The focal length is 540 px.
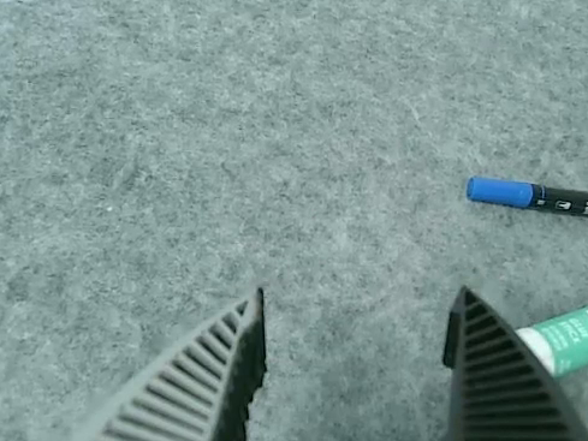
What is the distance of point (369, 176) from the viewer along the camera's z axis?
217 millimetres

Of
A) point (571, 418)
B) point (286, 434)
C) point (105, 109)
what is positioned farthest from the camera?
point (105, 109)

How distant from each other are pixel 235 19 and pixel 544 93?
144mm

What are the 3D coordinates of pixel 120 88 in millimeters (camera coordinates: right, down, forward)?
(-71, -54, 232)

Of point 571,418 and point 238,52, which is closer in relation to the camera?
point 571,418

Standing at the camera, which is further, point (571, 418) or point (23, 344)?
point (23, 344)

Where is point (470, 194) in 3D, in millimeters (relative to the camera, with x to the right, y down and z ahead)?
(70, -11, 212)

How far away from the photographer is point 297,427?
6.74 inches

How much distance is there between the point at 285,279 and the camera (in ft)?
0.638

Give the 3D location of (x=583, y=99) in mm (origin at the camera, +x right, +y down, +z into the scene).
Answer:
(132, -55, 245)

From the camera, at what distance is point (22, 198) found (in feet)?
0.674

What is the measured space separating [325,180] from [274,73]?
0.191ft

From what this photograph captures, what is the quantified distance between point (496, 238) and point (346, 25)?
12.3 centimetres

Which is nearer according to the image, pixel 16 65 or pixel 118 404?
pixel 118 404

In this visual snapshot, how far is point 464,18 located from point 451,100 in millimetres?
55

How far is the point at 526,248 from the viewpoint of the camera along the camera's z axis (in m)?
0.205

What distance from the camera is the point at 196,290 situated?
19.1 centimetres

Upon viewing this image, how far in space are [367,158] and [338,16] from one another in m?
0.081

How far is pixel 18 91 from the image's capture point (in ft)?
0.747

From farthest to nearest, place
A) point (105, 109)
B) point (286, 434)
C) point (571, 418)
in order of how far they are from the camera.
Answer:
point (105, 109) > point (286, 434) > point (571, 418)

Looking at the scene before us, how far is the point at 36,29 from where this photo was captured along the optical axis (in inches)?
9.58

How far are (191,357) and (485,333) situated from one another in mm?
60

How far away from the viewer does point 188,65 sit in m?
0.240
